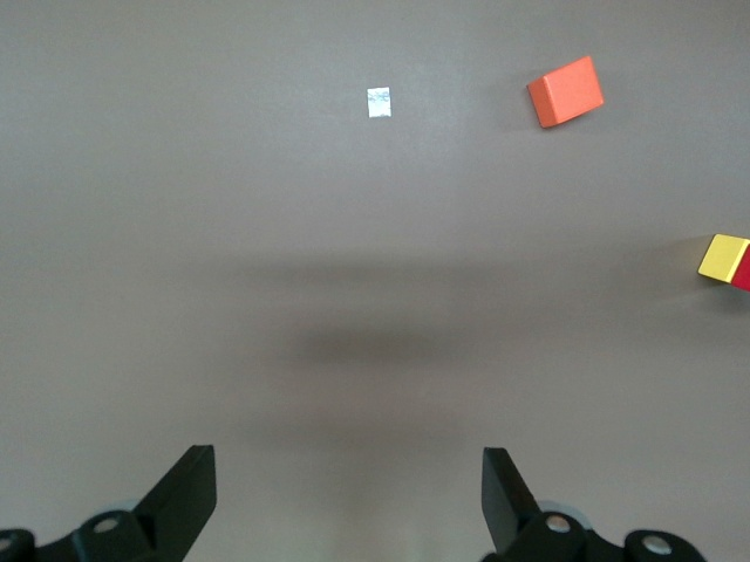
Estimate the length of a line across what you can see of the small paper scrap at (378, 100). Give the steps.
Real size ≈ 3.0 cm
Opposite edges: (378, 88), (380, 117)
Size in pixels = √((380 − 378)² + (117 − 88)²) = 29 px
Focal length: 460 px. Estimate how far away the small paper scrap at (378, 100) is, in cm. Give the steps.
Distance from the camera = focal length × real size / size in pixels = 460 × 3.0 / 29 = 47.6 cm
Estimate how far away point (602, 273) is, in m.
0.539
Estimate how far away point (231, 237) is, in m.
0.527
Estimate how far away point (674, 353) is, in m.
0.564
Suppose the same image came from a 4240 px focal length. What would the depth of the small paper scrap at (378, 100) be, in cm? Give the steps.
Distance from the camera = focal length × real size / size in pixels = 4240 × 3.0 / 29 = 438.6 cm
